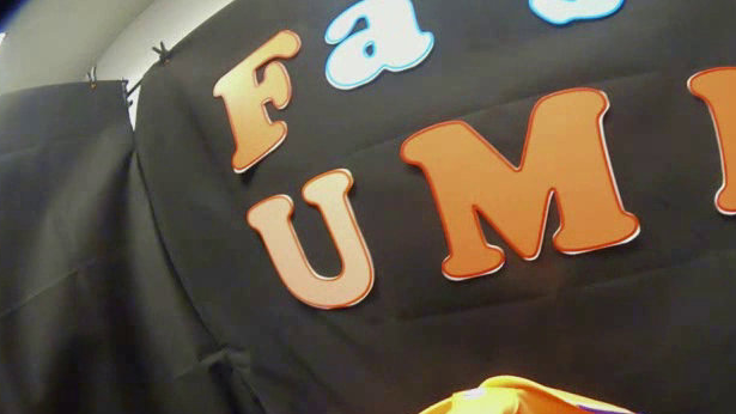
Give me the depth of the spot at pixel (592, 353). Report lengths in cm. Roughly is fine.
60 cm
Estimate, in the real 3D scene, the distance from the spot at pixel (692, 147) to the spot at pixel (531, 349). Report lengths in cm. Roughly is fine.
55 cm
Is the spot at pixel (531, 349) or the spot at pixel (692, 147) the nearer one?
The spot at pixel (692, 147)
